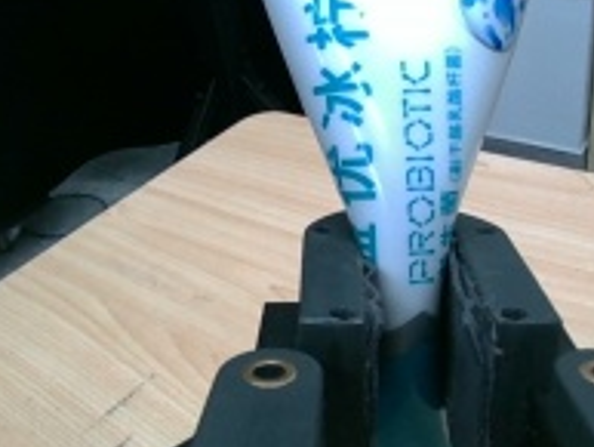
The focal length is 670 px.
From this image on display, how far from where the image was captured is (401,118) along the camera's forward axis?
0.267ft

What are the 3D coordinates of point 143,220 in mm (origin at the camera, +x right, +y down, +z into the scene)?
(-103, -2, 461)

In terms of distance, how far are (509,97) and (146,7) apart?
2.866 feet

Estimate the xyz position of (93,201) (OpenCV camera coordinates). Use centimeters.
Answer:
(-50.2, -5.4, 170.5)

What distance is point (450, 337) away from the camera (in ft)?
0.294

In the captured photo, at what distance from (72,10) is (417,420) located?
1548 mm

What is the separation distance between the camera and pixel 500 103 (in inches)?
57.86

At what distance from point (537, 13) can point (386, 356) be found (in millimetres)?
1384

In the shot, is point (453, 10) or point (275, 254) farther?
point (275, 254)

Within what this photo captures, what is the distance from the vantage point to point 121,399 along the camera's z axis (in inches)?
12.92

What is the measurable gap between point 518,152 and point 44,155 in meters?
1.075

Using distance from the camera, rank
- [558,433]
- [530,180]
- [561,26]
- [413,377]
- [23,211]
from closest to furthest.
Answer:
[558,433]
[413,377]
[530,180]
[561,26]
[23,211]

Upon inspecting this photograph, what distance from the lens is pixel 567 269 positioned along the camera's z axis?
347 mm

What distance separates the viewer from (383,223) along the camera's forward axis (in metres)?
0.087

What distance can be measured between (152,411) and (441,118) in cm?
27.1

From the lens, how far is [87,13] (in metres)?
1.502

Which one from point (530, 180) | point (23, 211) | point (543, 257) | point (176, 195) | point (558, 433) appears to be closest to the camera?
point (558, 433)

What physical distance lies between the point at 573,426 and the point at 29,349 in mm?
355

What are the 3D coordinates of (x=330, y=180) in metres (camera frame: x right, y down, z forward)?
(0.025, -0.030, 0.464)

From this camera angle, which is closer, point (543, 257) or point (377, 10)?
point (377, 10)

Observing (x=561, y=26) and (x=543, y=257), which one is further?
(x=561, y=26)

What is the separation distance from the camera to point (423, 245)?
3.44 inches

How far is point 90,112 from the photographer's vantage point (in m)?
1.602
